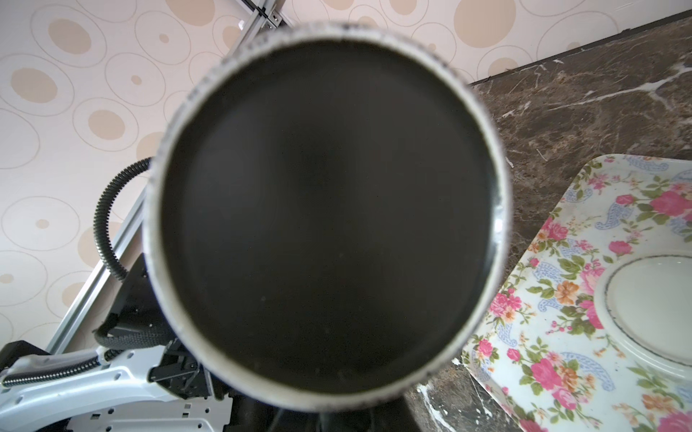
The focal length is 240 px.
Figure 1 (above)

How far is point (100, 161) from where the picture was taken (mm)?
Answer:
Point (100, 161) sits 520 millimeters from the camera.
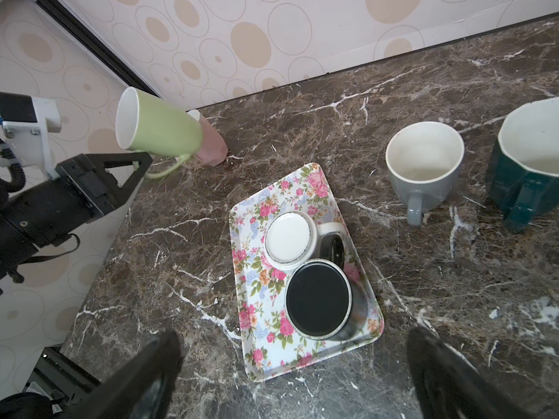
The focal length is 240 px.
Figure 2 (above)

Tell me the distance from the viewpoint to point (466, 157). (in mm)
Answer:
Point (466, 157) is at a depth of 328 millimeters.
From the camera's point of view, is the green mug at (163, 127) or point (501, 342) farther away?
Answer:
Of the two, point (501, 342) and the green mug at (163, 127), the farther is the green mug at (163, 127).
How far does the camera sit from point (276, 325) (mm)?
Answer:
Along the camera's viewing axis, point (276, 325) is 366 millimeters out.
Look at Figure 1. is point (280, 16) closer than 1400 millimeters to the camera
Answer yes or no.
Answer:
yes
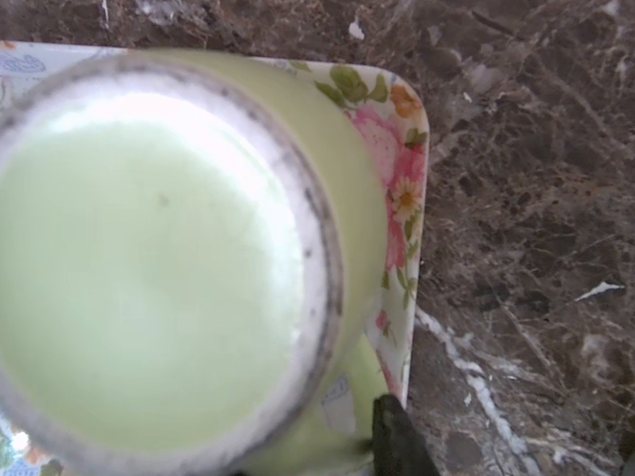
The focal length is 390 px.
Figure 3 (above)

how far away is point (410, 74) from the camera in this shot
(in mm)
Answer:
Point (410, 74) sits 145 millimeters from the camera.
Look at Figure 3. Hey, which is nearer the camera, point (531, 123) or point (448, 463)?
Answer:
Point (531, 123) and point (448, 463) differ in depth, and the closer of them is point (531, 123).
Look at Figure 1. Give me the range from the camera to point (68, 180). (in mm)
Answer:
Point (68, 180) appears at a camera distance of 498 millimeters.
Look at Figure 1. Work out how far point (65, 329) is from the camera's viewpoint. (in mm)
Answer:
The distance from the camera to point (65, 329) is 489 millimeters.
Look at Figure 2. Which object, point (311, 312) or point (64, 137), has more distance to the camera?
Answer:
Of the pair point (311, 312) and point (64, 137), the one farther out is point (64, 137).
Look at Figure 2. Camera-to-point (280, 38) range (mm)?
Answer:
The depth of point (280, 38) is 557 millimeters.
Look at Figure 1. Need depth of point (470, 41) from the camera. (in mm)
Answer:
The z-distance from the camera to point (470, 41) is 490 millimeters.
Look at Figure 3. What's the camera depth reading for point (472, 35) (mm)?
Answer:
Point (472, 35) appears at a camera distance of 141 millimeters.
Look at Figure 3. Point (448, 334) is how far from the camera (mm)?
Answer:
By my estimate, point (448, 334) is 162 millimeters from the camera.
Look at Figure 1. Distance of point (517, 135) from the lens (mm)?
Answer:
The depth of point (517, 135) is 400 millimeters.
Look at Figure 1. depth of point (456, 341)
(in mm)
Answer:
The range from the camera to point (456, 341) is 62 millimeters.
